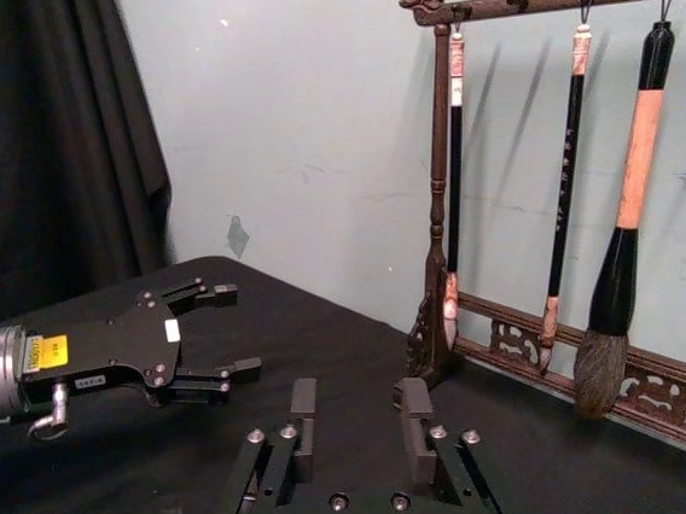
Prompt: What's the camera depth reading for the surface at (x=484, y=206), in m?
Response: ~0.449 metres

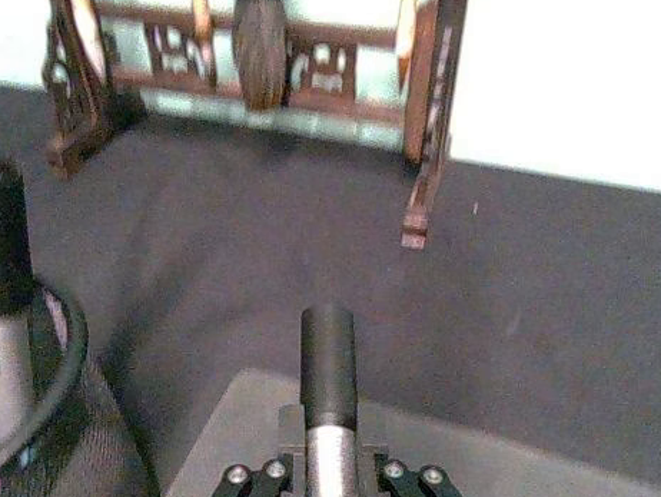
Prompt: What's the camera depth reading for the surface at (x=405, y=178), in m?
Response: ~0.385 metres

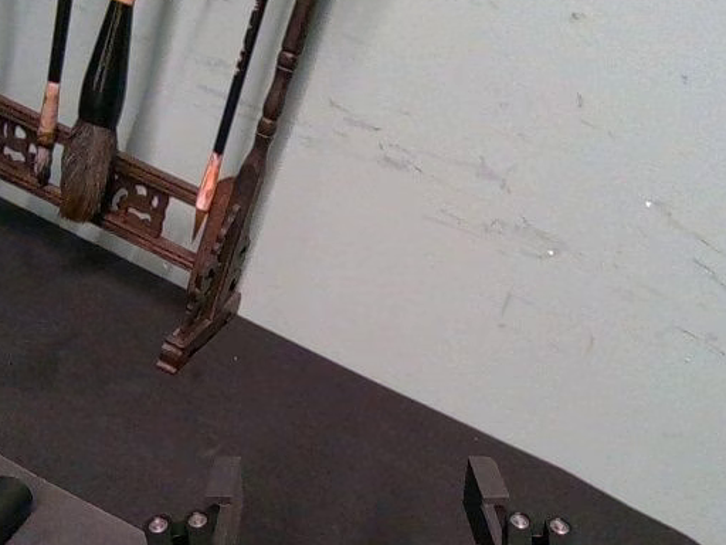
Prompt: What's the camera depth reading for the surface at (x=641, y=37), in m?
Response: ~0.331 metres

